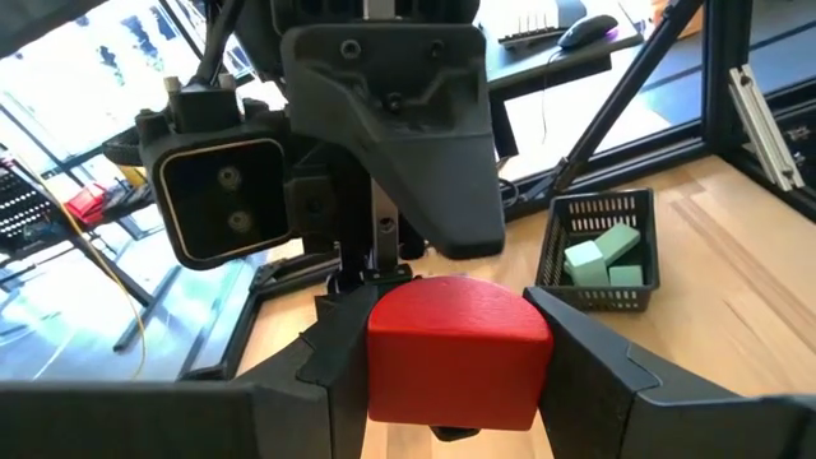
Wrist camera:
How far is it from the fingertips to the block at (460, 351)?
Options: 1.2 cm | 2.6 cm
2.6 cm
